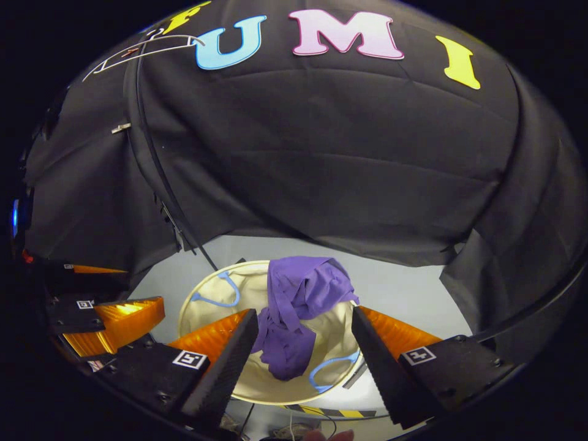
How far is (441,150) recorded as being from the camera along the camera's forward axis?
508 millimetres

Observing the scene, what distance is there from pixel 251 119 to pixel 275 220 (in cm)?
55.9

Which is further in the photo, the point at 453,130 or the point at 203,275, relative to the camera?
the point at 203,275

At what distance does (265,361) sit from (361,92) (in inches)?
41.30

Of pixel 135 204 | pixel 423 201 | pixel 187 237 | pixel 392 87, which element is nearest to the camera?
pixel 392 87

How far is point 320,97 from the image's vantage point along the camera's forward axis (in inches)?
20.21

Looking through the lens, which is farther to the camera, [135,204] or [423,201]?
[135,204]

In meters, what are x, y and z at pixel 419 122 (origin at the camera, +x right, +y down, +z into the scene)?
(0.407, -0.371, 0.469)

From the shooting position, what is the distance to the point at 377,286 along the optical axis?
2.550 ft

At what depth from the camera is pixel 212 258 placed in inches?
40.52

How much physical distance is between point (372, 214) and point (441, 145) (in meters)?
0.437

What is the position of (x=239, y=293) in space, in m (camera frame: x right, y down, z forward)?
(-0.140, 0.210, 0.457)

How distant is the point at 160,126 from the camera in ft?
2.193

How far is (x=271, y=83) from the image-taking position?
505 millimetres

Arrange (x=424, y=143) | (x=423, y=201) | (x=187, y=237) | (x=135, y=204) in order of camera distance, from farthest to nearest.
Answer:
1. (x=187, y=237)
2. (x=135, y=204)
3. (x=423, y=201)
4. (x=424, y=143)

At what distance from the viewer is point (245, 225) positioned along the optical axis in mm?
1059

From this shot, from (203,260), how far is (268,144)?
80.2 centimetres

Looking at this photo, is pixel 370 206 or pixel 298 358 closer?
pixel 298 358

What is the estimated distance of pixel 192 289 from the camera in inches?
34.82

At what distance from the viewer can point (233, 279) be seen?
1.448ft

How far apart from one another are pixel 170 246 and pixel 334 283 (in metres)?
1.130

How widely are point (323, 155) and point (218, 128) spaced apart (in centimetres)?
43.7

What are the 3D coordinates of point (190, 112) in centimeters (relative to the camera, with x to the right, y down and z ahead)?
(-43.6, -51.2, 61.7)
